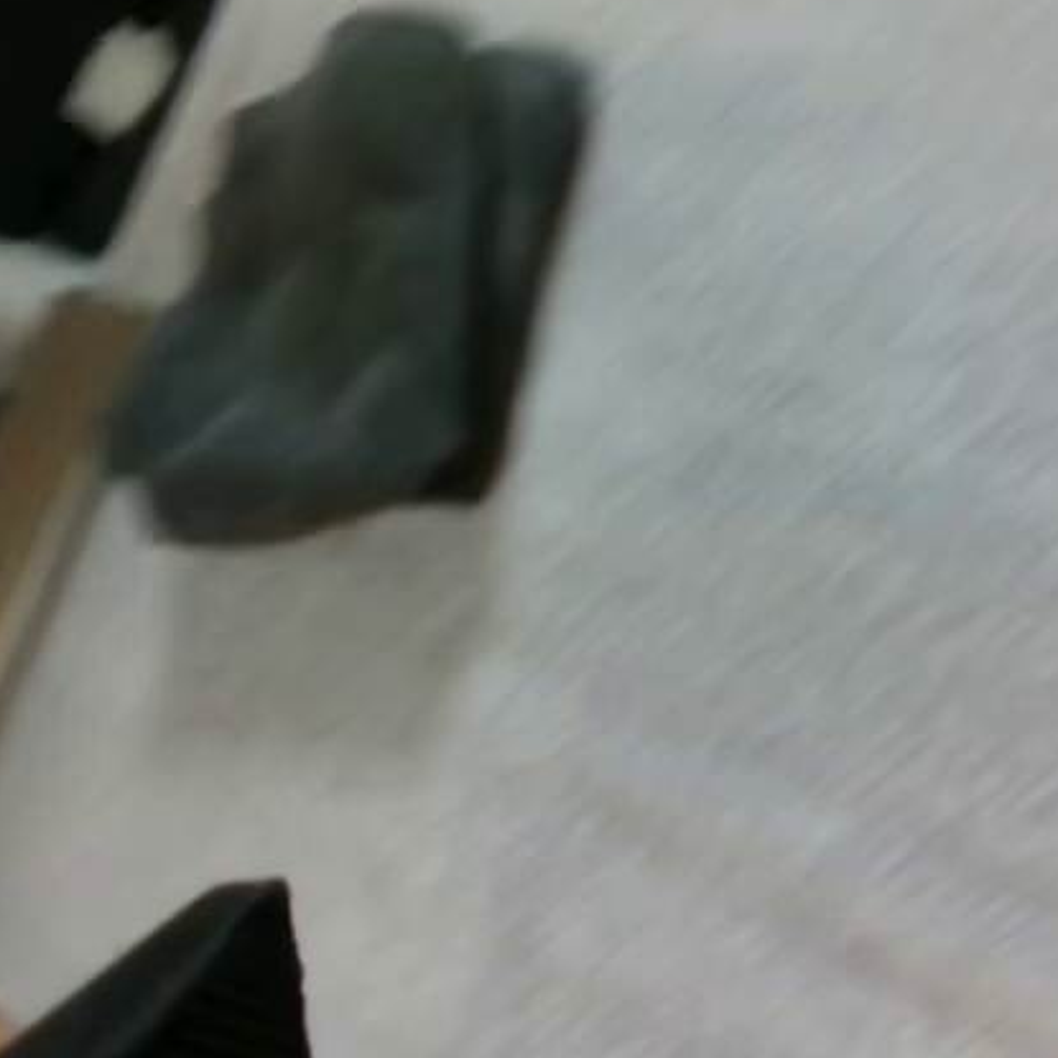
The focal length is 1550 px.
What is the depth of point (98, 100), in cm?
78.0
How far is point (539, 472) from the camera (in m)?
0.489
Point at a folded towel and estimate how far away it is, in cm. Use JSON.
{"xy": [355, 276], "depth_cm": 49.9}
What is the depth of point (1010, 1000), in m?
0.352
